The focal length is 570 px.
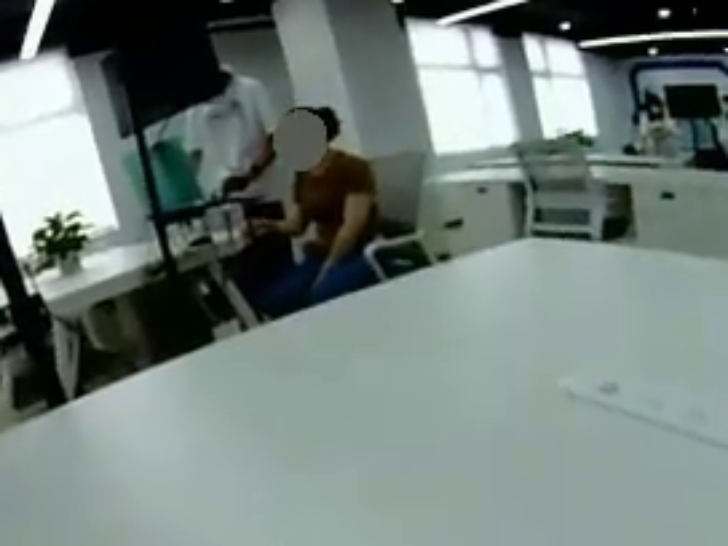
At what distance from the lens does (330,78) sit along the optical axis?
393.8cm

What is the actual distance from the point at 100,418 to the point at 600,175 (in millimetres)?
2659

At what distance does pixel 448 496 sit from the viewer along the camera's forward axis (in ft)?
1.03

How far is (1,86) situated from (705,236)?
4.45 m

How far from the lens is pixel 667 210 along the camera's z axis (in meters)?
2.31

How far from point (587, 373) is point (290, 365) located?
303 mm

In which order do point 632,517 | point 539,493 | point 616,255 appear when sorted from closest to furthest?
point 632,517 → point 539,493 → point 616,255

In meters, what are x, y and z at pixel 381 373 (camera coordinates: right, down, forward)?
(0.017, 0.094, 0.525)

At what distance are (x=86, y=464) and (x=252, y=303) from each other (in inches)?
71.16

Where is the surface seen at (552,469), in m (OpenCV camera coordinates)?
(0.122, 0.116, 0.327)

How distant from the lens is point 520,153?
2.90 m

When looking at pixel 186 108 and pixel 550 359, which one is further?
pixel 186 108

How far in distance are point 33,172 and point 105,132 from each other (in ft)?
2.09

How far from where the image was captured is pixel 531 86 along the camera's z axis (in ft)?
20.27

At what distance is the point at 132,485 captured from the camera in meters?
0.38

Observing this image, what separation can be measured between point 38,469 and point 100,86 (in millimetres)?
4242

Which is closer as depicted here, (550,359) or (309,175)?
(550,359)

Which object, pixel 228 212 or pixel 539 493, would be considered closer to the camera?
pixel 539 493

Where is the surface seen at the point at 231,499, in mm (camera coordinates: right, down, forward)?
(-87, 149, 343)

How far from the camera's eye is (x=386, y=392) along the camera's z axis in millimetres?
481

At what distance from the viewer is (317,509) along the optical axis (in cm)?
31.8

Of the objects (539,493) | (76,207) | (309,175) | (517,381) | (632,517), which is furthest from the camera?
(76,207)

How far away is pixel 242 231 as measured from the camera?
7.263 feet
